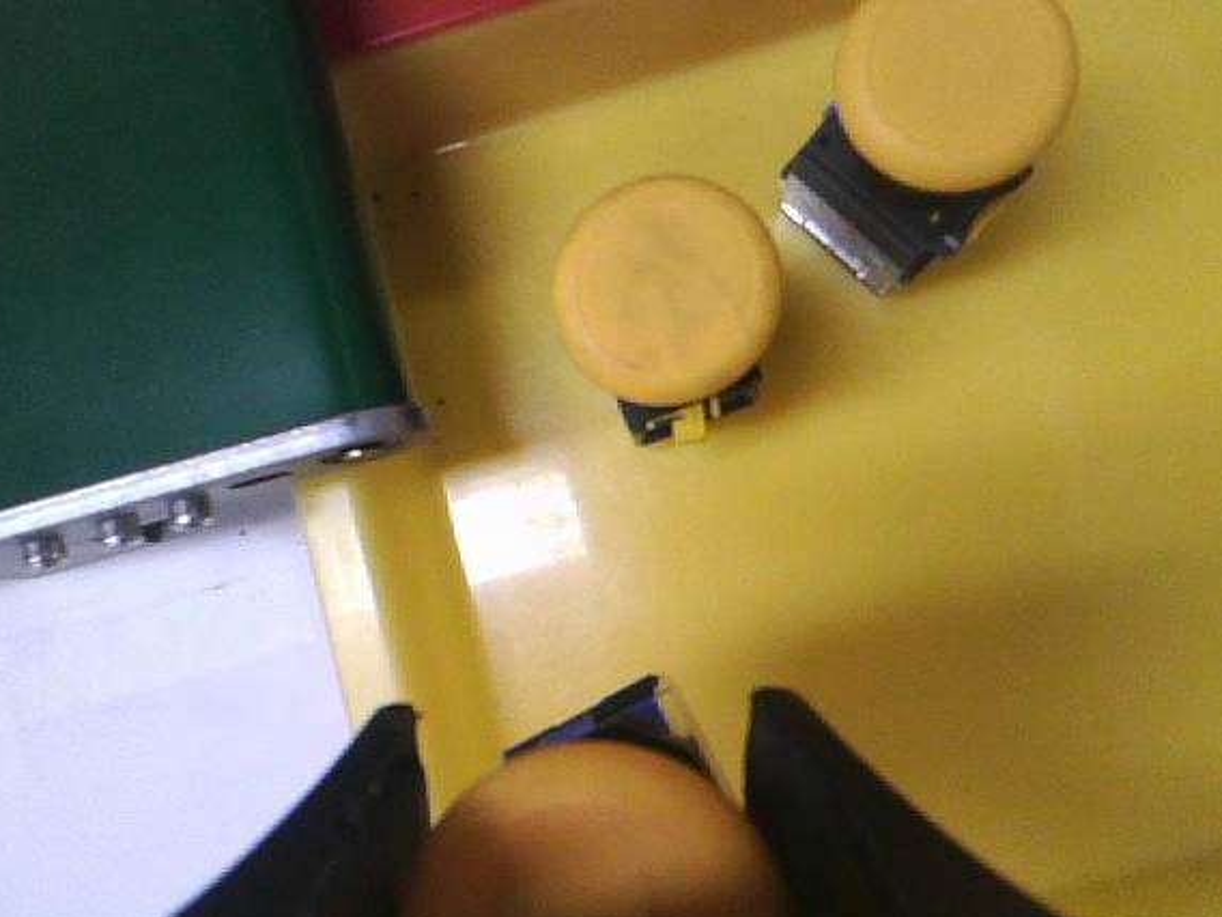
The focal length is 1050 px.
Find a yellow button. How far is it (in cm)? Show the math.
Location: (954, 87)
Edges: (837, 95), (1072, 95)
Size in the image = 1072 − 837 = 235 px
Actual size ≈ 3.7 cm
Depth = focal length × actual size / size in the image = 1050 × 3.7 / 235 = 16.5 cm
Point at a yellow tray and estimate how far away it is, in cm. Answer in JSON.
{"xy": [982, 526], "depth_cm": 23.9}
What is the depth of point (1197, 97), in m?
0.241
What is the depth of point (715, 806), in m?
0.098
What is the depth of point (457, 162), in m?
0.253
